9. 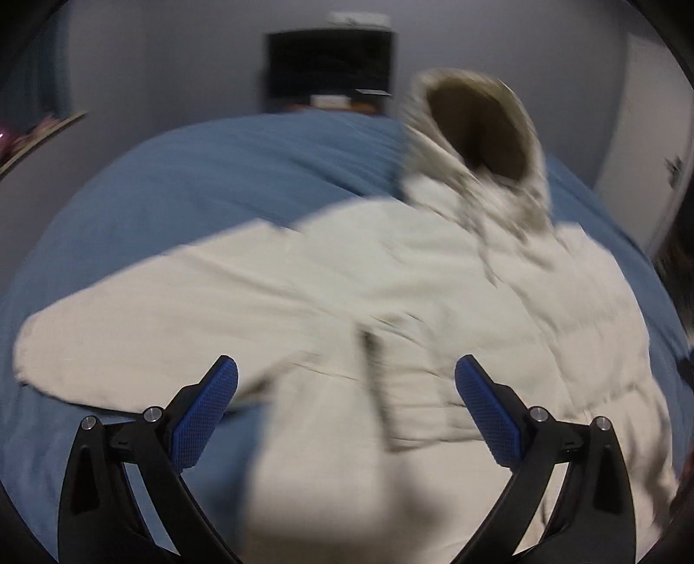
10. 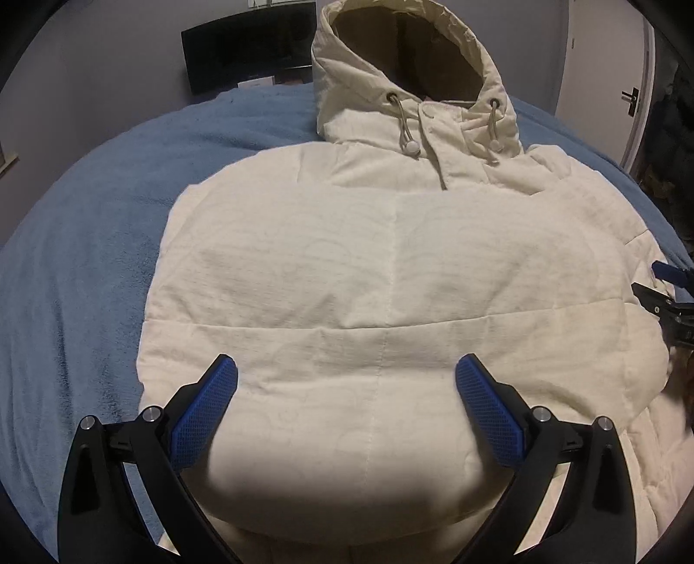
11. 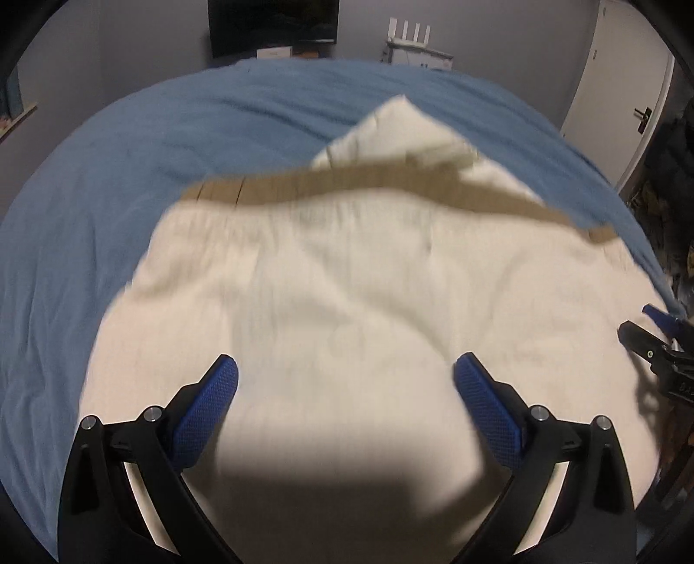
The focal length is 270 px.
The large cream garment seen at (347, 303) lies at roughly 0.12 meters from the camera.
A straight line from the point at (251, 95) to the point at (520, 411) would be 0.53 meters long.
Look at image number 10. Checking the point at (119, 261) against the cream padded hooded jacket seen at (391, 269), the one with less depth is the cream padded hooded jacket seen at (391, 269).
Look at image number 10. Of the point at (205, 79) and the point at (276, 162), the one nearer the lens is the point at (276, 162).
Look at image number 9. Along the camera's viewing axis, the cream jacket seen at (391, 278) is 0.28 meters out.
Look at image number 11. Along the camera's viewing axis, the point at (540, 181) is 0.33 meters out.
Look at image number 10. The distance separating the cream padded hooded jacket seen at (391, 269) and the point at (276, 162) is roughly 0.17 meters.
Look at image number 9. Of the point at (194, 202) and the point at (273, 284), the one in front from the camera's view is the point at (273, 284).
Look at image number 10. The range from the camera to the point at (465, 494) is 0.07 meters.
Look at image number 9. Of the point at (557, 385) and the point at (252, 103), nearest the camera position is the point at (557, 385).
